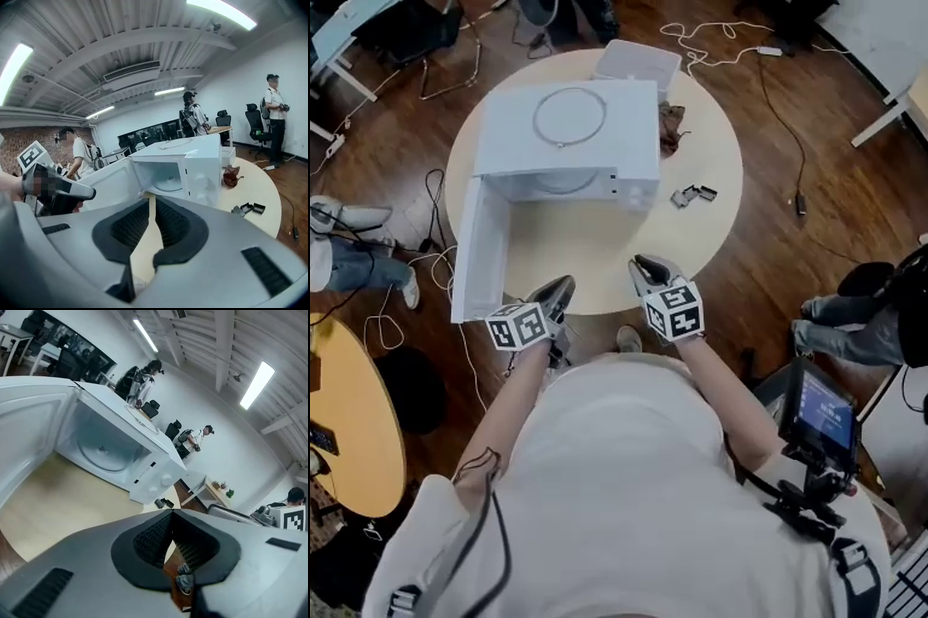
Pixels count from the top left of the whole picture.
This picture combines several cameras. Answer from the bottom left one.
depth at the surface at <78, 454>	0.36 metres.
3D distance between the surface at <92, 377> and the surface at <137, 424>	4.09 metres.
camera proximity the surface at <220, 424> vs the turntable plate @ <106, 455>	The turntable plate @ <106, 455>.
